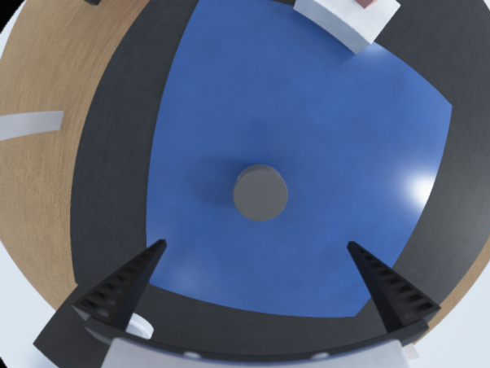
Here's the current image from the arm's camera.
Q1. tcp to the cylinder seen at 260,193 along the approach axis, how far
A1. 0.087 m.

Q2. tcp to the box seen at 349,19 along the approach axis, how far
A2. 0.092 m.

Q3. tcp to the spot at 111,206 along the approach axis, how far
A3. 0.113 m.

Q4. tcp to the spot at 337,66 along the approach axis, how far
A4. 0.125 m.

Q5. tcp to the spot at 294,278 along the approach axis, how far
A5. 0.105 m.

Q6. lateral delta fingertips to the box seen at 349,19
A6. That's 0.092 m right.

